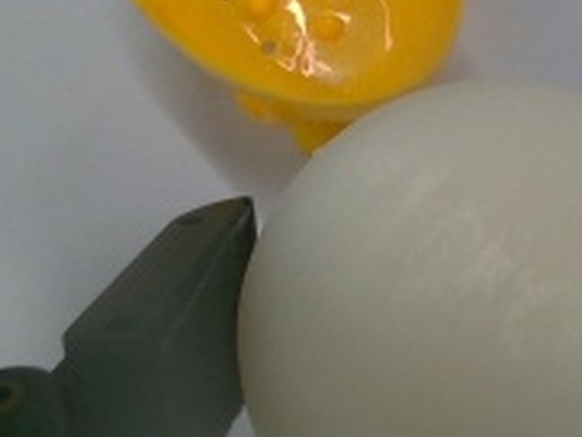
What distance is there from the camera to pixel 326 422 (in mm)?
76

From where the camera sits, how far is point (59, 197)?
22.3cm

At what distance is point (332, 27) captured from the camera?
186 millimetres

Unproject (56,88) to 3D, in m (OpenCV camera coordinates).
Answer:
(-0.072, -0.041, 0.237)

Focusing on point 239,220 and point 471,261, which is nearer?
point 471,261

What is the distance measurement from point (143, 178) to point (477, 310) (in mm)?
161

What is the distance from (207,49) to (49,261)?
8.2 cm

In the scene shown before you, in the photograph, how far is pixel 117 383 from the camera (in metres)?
0.070

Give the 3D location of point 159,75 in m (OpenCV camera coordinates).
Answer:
(-0.039, -0.045, 0.228)

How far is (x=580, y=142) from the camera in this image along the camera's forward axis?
75 mm

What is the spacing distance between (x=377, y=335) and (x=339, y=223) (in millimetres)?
13

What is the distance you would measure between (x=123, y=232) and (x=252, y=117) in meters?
0.049

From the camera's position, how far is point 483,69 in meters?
0.195

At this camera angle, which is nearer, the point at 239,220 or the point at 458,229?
the point at 458,229

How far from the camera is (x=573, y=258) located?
0.069 metres

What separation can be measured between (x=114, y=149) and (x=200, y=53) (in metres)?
0.065

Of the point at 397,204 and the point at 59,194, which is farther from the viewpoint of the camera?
the point at 59,194

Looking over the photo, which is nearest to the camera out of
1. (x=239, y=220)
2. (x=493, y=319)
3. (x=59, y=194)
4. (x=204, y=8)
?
(x=493, y=319)

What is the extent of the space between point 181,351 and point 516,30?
0.523ft

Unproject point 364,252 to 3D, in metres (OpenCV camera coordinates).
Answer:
(0.008, 0.004, 0.075)

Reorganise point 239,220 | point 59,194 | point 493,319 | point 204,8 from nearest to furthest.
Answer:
1. point 493,319
2. point 239,220
3. point 204,8
4. point 59,194

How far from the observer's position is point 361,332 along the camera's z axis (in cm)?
7.4

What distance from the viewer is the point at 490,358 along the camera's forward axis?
69 millimetres
